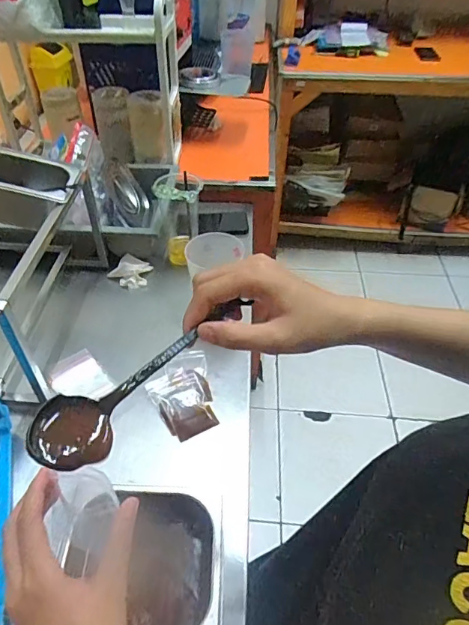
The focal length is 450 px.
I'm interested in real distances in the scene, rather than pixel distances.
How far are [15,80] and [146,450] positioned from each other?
1.05m

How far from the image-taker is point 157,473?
25.82 inches

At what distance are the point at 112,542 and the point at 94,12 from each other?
1.17m

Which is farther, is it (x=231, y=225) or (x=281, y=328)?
(x=231, y=225)

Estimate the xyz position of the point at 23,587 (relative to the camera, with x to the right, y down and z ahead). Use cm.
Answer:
(-13.3, 17.3, 27.4)

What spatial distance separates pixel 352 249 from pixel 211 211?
4.624 ft

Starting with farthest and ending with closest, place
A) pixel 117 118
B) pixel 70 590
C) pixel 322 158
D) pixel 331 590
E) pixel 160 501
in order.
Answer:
pixel 322 158 > pixel 117 118 > pixel 160 501 > pixel 331 590 > pixel 70 590

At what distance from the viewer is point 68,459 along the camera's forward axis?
25.5cm

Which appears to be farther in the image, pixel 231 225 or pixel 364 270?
pixel 364 270

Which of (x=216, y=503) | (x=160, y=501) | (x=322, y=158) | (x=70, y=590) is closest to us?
(x=70, y=590)

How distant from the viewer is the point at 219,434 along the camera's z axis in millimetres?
694

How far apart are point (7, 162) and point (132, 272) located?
0.30 metres

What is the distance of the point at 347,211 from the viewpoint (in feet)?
7.60

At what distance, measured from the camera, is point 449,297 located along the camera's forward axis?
7.797ft

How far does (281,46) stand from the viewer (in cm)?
197.5

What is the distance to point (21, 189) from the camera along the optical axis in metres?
0.70

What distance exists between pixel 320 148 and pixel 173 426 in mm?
1731

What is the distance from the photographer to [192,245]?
2.491 feet

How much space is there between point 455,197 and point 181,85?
1.57 meters

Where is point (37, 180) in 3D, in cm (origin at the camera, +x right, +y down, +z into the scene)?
(-35.6, -23.8, 78.9)

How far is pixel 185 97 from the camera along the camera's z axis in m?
1.27

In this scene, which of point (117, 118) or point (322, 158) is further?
point (322, 158)

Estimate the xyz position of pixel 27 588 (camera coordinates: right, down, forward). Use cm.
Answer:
(-13.0, 17.3, 27.3)
